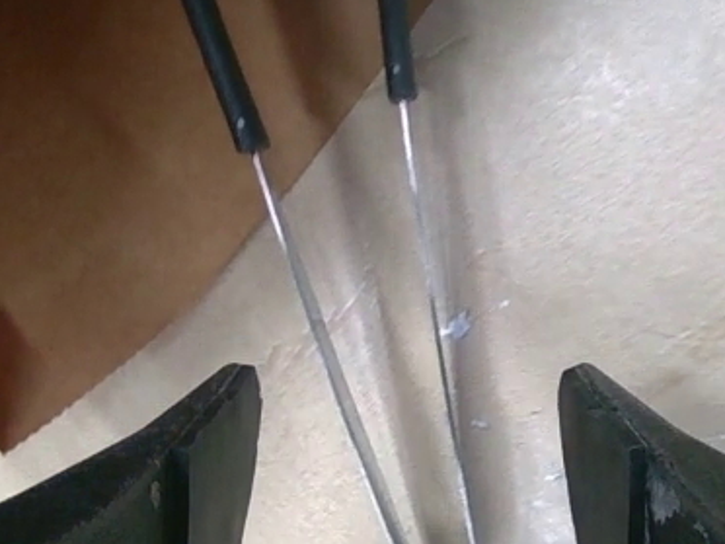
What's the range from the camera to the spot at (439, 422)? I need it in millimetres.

194 millimetres.

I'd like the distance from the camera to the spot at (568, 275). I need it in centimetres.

I'd estimate 17.9 centimetres.

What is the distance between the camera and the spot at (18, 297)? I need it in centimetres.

Maybe 22.8 centimetres.

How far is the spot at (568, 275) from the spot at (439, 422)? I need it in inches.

About 1.8 inches.

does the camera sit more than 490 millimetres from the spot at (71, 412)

No.

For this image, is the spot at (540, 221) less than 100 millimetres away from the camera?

No.

